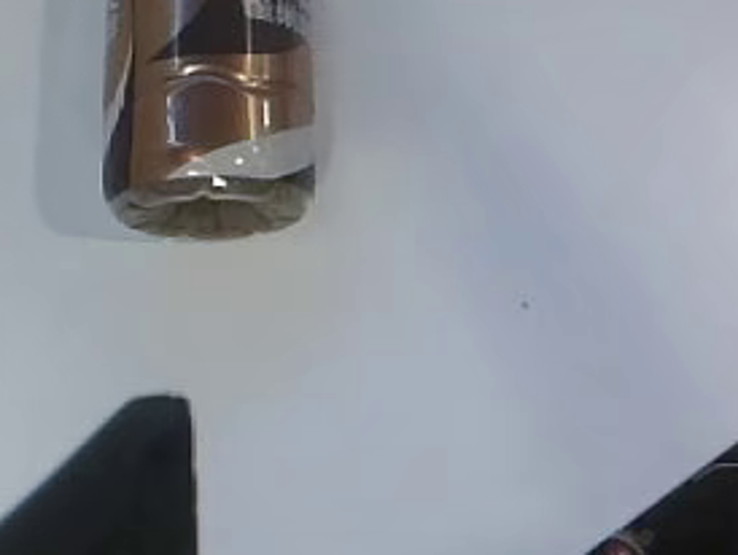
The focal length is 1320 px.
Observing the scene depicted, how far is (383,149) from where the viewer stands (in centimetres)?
40.9

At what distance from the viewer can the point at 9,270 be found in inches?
15.34

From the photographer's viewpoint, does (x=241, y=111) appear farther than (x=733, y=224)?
No

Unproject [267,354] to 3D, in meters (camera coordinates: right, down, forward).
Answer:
(-0.029, 0.022, 0.394)

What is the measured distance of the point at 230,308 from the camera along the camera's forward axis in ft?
1.296

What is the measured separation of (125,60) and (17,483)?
0.120 metres

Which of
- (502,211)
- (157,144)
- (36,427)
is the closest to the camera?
(157,144)

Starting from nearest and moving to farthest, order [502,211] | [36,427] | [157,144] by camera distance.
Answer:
1. [157,144]
2. [36,427]
3. [502,211]

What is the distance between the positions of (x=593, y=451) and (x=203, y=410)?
11.6 cm

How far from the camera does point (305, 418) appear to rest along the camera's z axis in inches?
15.43

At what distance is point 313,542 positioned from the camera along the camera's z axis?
38.6 centimetres

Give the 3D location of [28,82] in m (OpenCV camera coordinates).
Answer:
(-0.102, -0.059, 0.401)

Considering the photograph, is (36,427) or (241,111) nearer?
(241,111)

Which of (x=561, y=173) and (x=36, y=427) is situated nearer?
(x=36, y=427)

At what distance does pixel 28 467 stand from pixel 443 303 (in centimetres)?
12.6

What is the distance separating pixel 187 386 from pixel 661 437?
142mm

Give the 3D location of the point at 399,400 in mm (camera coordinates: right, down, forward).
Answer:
(9, 36, 396)

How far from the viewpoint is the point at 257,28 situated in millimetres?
355

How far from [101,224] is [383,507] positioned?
116mm

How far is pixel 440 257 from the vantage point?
405mm

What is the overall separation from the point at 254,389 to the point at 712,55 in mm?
184

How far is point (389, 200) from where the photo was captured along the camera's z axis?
1.334 feet

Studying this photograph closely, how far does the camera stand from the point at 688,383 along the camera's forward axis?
40.7 cm
